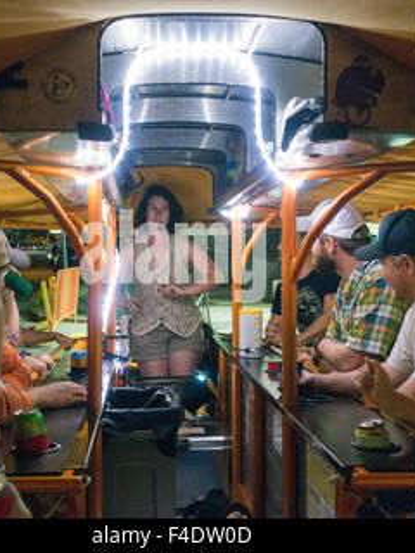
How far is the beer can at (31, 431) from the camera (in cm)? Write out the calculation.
Endpoints: (31, 409), (31, 454)
Physical size ≈ 16.8 cm
Size in the image = 454 - 409 = 45 px
Focal length ≈ 510 px
Depth = focal length · physical size / size in the image = 510 · 16.8 / 45 = 190.4 cm
